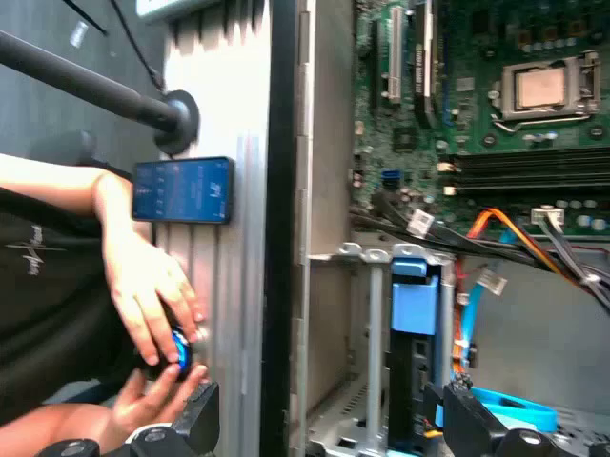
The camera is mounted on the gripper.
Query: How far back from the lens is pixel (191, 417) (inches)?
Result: 4.0
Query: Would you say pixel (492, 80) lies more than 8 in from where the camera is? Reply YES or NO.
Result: YES
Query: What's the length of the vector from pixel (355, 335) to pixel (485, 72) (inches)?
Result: 11.2
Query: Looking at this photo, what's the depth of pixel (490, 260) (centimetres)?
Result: 32.7
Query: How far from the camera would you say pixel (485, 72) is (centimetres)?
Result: 34.9
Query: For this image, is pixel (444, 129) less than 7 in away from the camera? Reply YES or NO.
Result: NO
